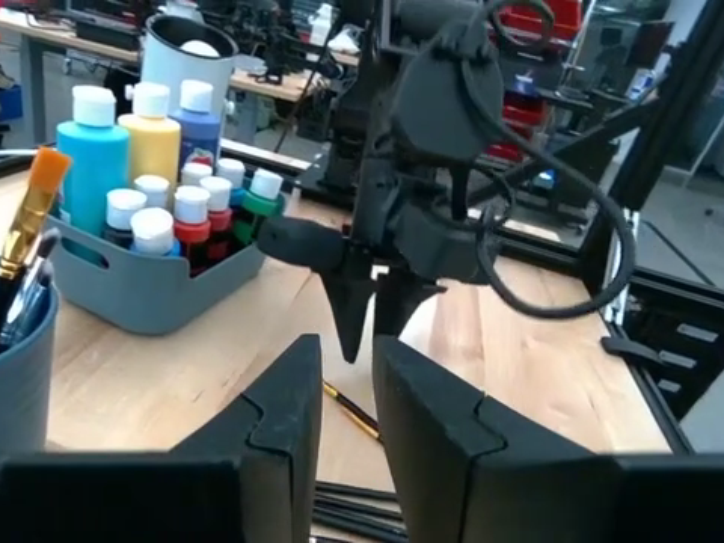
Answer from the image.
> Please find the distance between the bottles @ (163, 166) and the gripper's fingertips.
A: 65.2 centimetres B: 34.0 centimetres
B
